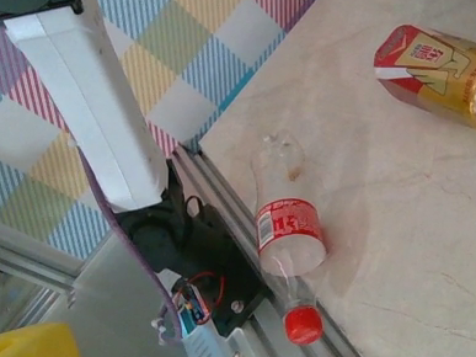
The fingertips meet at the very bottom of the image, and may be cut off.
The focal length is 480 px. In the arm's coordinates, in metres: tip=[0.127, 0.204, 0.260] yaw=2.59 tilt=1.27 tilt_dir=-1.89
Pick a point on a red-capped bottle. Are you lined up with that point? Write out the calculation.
Red-capped bottle: at (288, 233)
Where the gripper would land if it went straight down: below the picture
Error right in the picture ≈ -0.179 m
Error up in the picture ≈ 0.208 m
Picture right, in the arm's axes = (cos(yaw), sin(yaw)) = (cos(2.59), sin(2.59)) = (-0.852, 0.524)
Picture up, in the arm's axes = (-sin(yaw), cos(yaw)) = (-0.524, -0.852)
Move = error right × picture right + error up × picture up = -0.179 × (-0.852, 0.524) + 0.208 × (-0.524, -0.852) = (0.044, -0.271) m
Target = tip + move = (0.127, 0.204) + (0.044, -0.271) = (0.171, -0.067) m
Distance to move = √(0.044² + (-0.271)²) = 0.275 m
Lined up (within 0.02 m)? 0.275 ≥ 0.02, so no
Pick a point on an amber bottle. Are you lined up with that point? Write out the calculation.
Amber bottle: at (453, 78)
Where the gripper would land if it went straight down: below the picture
Error right in the picture ≈ 0.001 m
Error up in the picture ≈ 0.274 m
Picture right, in the arm's axes = (cos(yaw), sin(yaw)) = (cos(2.59), sin(2.59)) = (-0.852, 0.524)
Picture up, in the arm's axes = (-sin(yaw), cos(yaw)) = (-0.524, -0.852)
Move = error right × picture right + error up × picture up = 0.001 × (-0.852, 0.524) + 0.274 × (-0.524, -0.852) = (-0.144, -0.233) m
Target = tip + move = (0.127, 0.204) + (-0.144, -0.233) = (-0.017, -0.029) m
Distance to move = √((-0.144)² + (-0.233)²) = 0.274 m
Lined up (within 0.02 m)? 0.274 ≥ 0.02, so no
